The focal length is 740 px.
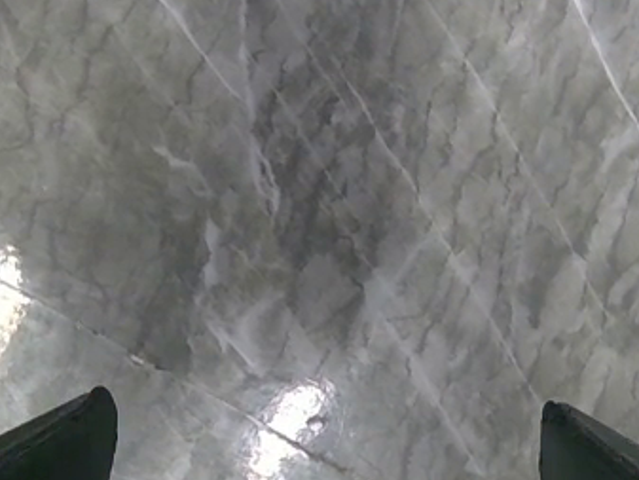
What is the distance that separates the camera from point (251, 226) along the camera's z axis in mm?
215

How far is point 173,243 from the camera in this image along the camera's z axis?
8.28 inches

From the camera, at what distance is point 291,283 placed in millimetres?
218

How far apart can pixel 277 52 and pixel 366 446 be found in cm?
12.0

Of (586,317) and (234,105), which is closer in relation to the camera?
(234,105)

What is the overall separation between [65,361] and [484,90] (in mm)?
145

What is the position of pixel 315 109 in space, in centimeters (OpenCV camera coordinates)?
(-0.1, -3.6, 21.6)

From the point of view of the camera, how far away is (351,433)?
0.226 m

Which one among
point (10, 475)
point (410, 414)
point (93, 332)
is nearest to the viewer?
point (10, 475)

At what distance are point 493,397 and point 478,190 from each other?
0.067m

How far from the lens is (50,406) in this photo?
20.6 cm

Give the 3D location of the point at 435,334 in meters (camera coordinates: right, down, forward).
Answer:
(0.036, 0.030, 0.229)

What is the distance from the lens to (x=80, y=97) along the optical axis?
0.665 feet

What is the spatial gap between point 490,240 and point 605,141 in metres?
0.049

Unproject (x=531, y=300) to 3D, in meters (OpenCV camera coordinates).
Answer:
(0.068, 0.020, 0.235)

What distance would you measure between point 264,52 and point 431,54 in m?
0.049

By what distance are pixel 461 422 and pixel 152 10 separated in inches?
5.95

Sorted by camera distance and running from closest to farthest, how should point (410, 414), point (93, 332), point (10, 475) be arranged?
point (10, 475), point (93, 332), point (410, 414)

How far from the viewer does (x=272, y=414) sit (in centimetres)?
22.0

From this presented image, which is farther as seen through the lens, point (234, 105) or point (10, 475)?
point (234, 105)

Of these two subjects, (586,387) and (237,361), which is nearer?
(237,361)

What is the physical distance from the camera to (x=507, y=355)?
235 millimetres

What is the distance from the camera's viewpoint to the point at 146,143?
20.7 cm
